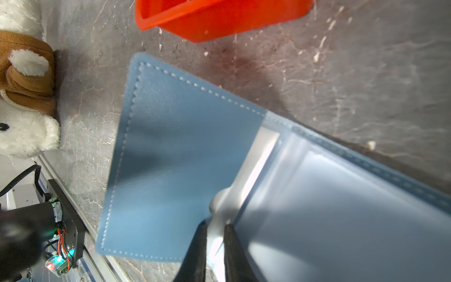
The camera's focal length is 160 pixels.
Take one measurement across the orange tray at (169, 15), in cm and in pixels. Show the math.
Real size ≈ 8.1 cm
Opposite edges: (135, 21), (284, 21)
Size in pixels = 284 − 135 = 149 px
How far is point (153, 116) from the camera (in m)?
0.06
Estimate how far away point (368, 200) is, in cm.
6.4
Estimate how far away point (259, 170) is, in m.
0.09
